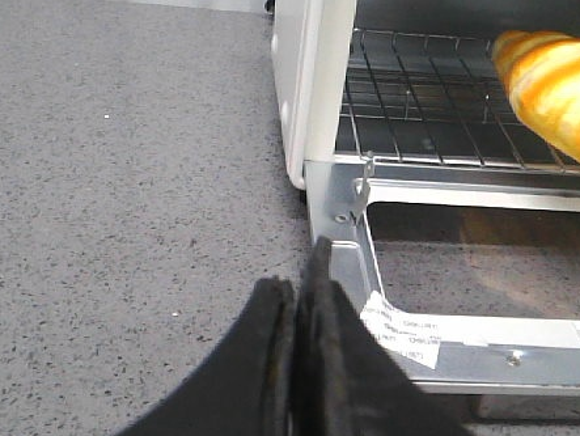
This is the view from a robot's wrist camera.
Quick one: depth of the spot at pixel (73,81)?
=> 53.5 cm
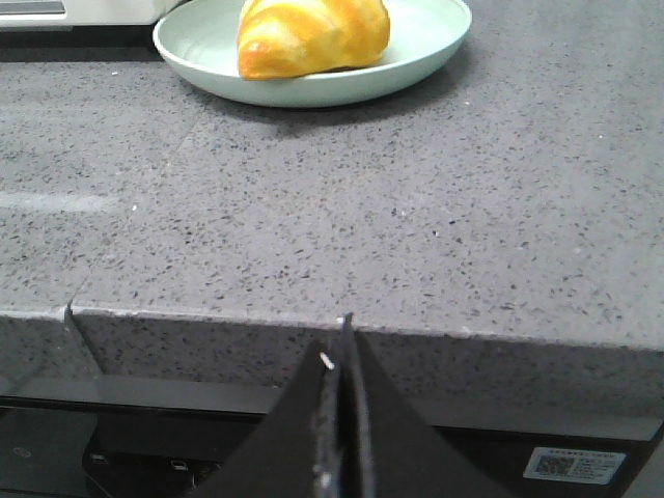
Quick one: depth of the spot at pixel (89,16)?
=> 33.2 cm
